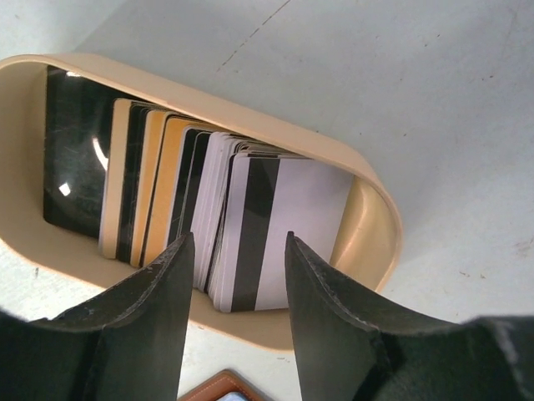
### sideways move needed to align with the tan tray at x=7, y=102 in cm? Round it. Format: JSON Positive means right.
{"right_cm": -10}

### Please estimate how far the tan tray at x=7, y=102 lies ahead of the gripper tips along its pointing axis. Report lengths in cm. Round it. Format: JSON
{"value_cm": 5}

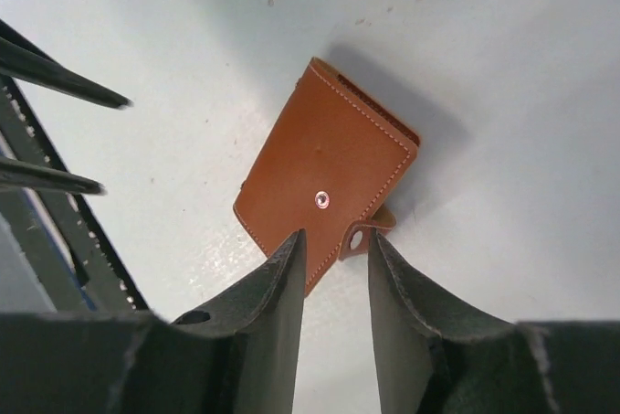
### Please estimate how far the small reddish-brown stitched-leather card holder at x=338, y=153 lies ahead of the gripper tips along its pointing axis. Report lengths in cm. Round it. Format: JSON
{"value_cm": 6}

